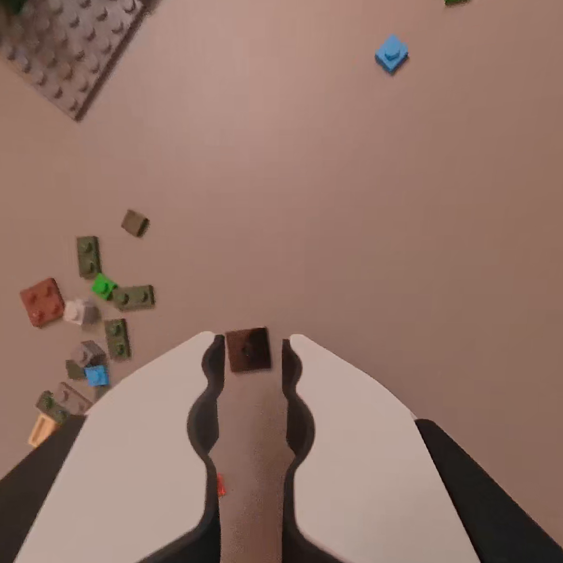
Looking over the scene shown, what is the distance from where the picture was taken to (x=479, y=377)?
16.8cm

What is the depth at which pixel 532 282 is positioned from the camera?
0.17 m

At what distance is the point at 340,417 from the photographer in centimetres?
9.2

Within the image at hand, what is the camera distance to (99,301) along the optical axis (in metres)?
0.19

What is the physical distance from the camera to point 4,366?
193 mm

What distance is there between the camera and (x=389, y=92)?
0.18m

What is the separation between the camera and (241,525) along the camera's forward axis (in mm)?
174

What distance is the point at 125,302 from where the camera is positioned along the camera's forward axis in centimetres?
18.4

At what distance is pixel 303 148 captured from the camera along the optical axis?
0.18 meters
